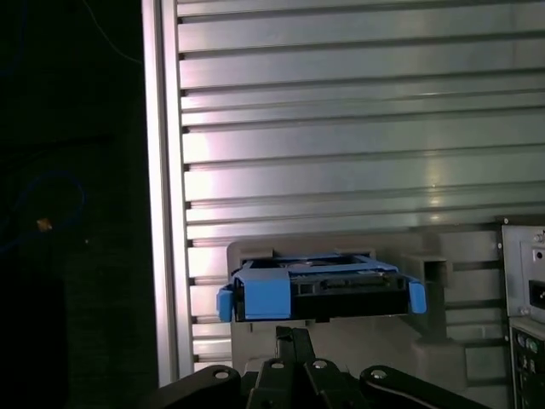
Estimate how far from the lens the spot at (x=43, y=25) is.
Roughly 1.201 meters from the viewpoint.

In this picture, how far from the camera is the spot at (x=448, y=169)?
The depth is 0.350 meters.

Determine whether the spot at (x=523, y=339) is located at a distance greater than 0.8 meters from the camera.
No.

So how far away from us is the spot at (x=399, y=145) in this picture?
It's roughly 0.351 meters from the lens.

